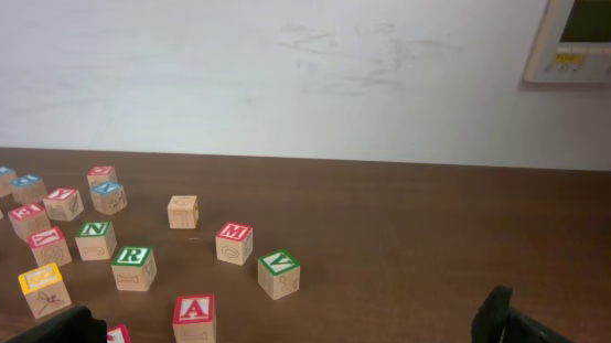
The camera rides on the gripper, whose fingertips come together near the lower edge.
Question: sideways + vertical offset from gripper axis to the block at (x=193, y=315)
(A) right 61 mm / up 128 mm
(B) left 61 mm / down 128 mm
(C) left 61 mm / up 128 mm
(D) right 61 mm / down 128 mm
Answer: B

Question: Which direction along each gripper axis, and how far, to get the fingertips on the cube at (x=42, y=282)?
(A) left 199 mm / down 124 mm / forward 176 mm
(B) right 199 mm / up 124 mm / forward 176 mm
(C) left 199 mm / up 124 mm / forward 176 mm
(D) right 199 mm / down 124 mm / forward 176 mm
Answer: A

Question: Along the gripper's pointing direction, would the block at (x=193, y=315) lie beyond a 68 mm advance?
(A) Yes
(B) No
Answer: A

